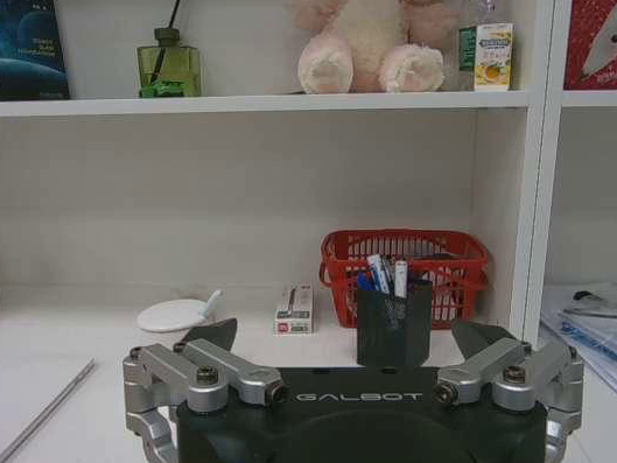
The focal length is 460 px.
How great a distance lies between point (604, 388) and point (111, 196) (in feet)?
2.731

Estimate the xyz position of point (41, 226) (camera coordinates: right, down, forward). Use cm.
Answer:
(-51.6, -0.9, 89.7)

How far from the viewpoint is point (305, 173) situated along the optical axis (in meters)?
0.818

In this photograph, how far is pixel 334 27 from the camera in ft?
2.124

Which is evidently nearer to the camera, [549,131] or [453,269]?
[549,131]

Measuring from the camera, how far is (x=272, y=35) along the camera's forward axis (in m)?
0.763

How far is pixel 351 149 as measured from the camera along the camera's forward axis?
31.49 inches

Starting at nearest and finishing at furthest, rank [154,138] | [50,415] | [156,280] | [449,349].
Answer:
[50,415] < [449,349] < [154,138] < [156,280]

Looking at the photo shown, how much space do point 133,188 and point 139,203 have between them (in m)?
0.030

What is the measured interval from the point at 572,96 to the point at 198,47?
0.581m

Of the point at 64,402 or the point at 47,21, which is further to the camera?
the point at 47,21

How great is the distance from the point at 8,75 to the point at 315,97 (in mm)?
509

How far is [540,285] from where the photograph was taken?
583 mm

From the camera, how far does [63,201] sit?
2.883ft

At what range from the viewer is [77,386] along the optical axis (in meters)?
0.577

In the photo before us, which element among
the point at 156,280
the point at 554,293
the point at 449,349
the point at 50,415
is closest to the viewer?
the point at 50,415

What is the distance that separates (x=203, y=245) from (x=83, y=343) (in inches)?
10.53

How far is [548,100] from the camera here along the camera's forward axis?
52.6cm

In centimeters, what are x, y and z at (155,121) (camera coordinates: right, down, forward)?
(-20.9, -15.0, 62.9)

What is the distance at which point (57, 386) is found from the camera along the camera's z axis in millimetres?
561

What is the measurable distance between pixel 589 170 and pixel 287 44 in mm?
559

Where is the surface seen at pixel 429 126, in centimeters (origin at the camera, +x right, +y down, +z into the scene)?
(20.7, -17.9, 77.7)

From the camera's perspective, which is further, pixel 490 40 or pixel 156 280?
pixel 156 280
